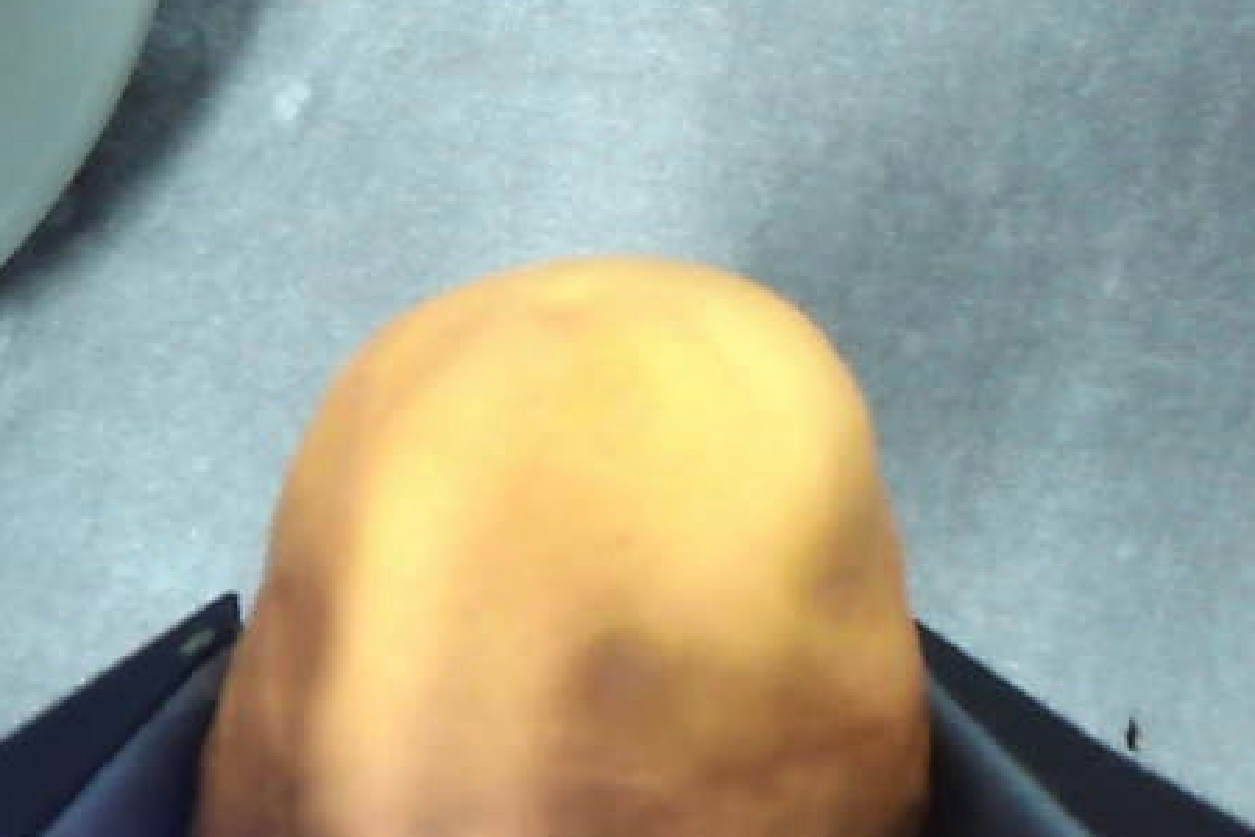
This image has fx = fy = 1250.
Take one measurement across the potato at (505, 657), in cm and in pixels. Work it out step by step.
Real size: about 5.6 cm
Edges: (232, 657), (921, 657)
Apparent size = 921 - 232 = 689 px
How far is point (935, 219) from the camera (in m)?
0.24
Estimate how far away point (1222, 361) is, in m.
0.23
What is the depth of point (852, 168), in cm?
24.7
